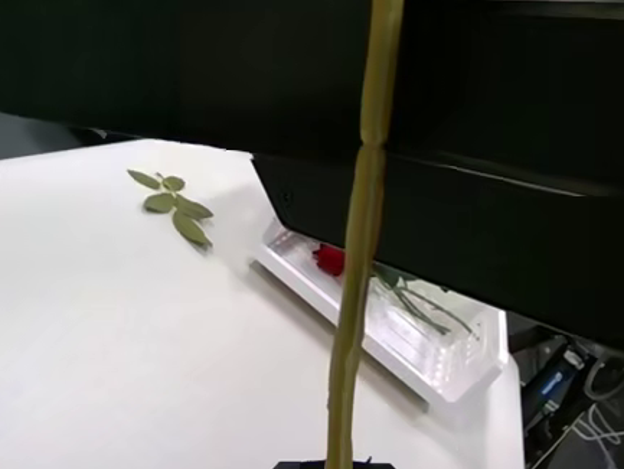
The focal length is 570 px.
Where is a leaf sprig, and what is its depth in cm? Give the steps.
Position in the image: (189, 220)
Endpoints: (129, 169), (201, 221)
Span in pixels = √((201 - 129)² + (221 - 169)²) = 89 px
Physical span ≈ 11.9 cm
Depth = focal length · physical span / span in pixels = 570 · 11.9 / 89 = 76.2 cm
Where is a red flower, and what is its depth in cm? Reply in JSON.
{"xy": [327, 259], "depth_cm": 85.1}
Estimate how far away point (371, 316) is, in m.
0.826
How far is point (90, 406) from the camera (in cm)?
43.9
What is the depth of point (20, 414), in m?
0.398
